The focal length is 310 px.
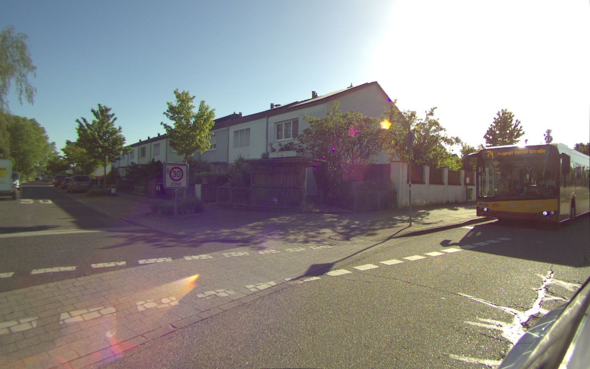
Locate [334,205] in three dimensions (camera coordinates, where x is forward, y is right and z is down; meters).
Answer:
(14.90, 2.12, 1.16)

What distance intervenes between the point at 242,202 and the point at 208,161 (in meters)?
15.6

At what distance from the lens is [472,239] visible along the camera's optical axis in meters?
8.40

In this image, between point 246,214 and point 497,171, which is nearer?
point 246,214

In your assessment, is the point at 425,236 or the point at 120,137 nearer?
the point at 425,236

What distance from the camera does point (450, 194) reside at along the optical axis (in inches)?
737

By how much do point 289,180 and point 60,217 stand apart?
9062mm

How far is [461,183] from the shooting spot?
19.7 metres

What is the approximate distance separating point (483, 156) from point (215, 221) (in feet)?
34.3

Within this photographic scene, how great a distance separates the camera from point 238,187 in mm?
14319

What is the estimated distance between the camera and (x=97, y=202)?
19.9 meters

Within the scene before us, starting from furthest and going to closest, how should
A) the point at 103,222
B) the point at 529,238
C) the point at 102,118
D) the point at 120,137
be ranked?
the point at 120,137 → the point at 102,118 → the point at 103,222 → the point at 529,238

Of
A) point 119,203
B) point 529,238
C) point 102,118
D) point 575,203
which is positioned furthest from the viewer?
point 102,118

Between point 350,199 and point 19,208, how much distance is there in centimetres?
1643

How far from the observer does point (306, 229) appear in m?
9.00

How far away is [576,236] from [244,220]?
33.6ft

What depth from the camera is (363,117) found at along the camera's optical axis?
46.2 ft

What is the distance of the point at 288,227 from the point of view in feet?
30.5

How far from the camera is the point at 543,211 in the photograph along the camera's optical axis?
1038 cm

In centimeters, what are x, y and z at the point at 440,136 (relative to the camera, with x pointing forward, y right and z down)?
(1701, 834, -237)

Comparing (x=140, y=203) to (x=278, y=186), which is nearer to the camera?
(x=278, y=186)

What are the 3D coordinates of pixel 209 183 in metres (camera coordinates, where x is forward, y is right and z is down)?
(16.42, -4.42, 0.12)

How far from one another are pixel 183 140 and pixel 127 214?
3931 millimetres
